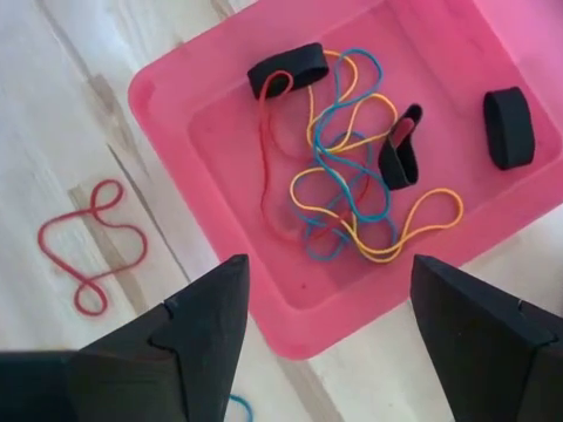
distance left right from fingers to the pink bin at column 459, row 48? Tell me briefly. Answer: From here, 10.6 cm right.
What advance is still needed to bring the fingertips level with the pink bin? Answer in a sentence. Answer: It's 21.1 cm.
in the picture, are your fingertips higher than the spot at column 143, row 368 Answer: Yes.
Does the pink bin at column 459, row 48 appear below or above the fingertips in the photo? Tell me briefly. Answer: In the photo, the pink bin at column 459, row 48 is above the fingertips.
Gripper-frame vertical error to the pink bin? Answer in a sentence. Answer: Offset is 6.9 cm up.
